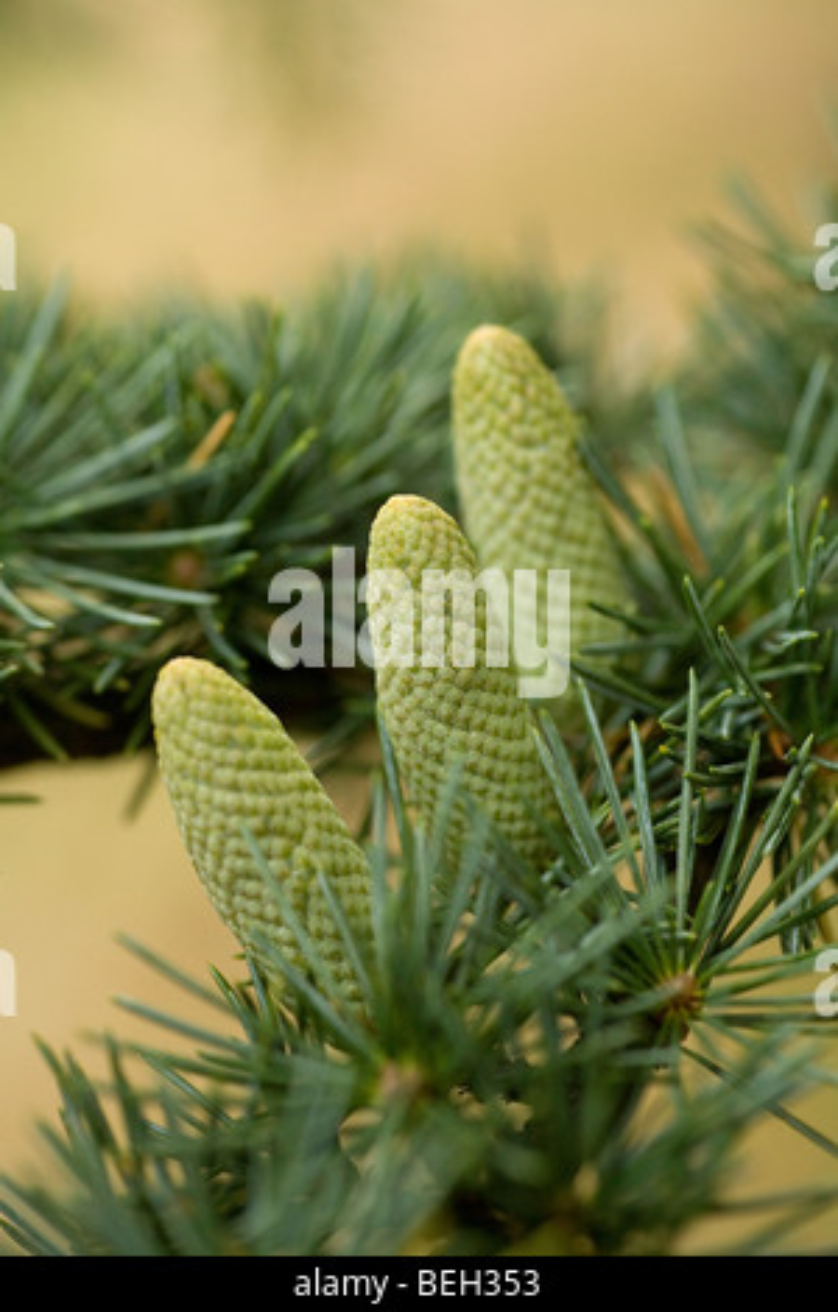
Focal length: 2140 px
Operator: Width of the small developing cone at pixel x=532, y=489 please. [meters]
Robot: 0.014 meters
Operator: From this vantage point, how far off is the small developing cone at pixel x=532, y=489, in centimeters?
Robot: 22.8 centimeters
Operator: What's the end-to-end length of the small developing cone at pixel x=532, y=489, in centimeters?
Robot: 4.3 centimeters
